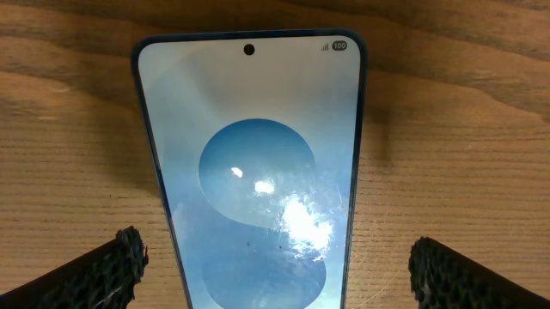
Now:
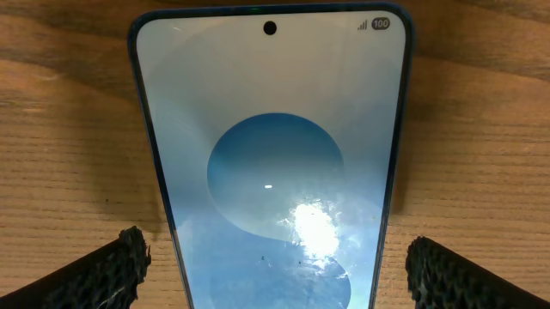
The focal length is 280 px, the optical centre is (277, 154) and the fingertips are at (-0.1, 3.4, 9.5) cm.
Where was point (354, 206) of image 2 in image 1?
[325, 197]
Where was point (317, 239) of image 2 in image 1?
[295, 226]
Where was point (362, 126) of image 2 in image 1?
[328, 129]
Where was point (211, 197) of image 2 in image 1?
[203, 191]
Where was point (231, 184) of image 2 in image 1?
[220, 179]
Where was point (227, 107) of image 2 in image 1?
[215, 114]
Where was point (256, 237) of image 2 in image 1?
[242, 225]
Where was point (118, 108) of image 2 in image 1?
[120, 115]
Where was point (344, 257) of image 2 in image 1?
[318, 242]
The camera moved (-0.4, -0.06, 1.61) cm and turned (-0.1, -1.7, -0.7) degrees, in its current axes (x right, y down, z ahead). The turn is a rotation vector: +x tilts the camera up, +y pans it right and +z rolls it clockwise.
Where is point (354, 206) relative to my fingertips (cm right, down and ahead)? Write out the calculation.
Same point in image 1: (325, 197)
Lens distortion: small
With the camera's turn undone = (325, 197) rotated by (0.1, 1.7, 0.7) degrees = (333, 197)
Shift in x = 333 − 354 = -21 px
Pixels from centre = 333 − 277 = 56 px
Depth = (focal length × move right − pixels from centre × move ahead) ÷ shift = (280 × (-0.4) − 56 × 1.61) ÷ (-21) = (-112 − 90.16) ÷ (-21) = -202.16 ÷ (-21) = 9.6 cm
Right of the camera = (x − centre x) × depth ÷ focal length = (354 − 277) × 9.6 ÷ 280 = 2.6 cm
Down from the camera = (y − centre y) × depth ÷ focal length = (206 − 154) × 9.6 ÷ 280 = 1.8 cm
From the fingertips = (right, down, depth) − fingertips = (2.6, 1.8, 9.6) − (-0.1, 3.4, 9.5) = (2.7, -1.6, 0.1) cm
Would closing now pinch that exact spot? maybe
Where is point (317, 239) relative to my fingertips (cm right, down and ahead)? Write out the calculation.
Same point in image 1: (295, 226)
Lens distortion: small
With the camera's turn undone = (295, 226) rotated by (0.1, 1.7, 0.7) degrees = (302, 226)
Shift in x = 302 − 317 = -15 px
Pixels from centre = 302 − 277 = 25 px
Depth = (focal length × move right − pixels from centre × move ahead) ÷ shift = (280 × (-0.4) − 25 × 1.61) ÷ (-15) = (-112 − 40.25) ÷ (-15) = -152.25 ÷ (-15) = 10.2 cm
Right of the camera = (x − centre x) × depth ÷ focal length = (317 − 277) × 10.2 ÷ 280 = 1.5 cm
Down from the camera = (y − centre y) × depth ÷ focal length = (239 − 154) × 10.2 ÷ 280 = 3.1 cm
From the fingertips = (right, down, depth) − fingertips = (1.5, 3.1, 10.2) − (-0.1, 3.4, 9.5) = (1.6, -0.3, 0.7) cm
Would closing now pinch that exact spot? maybe
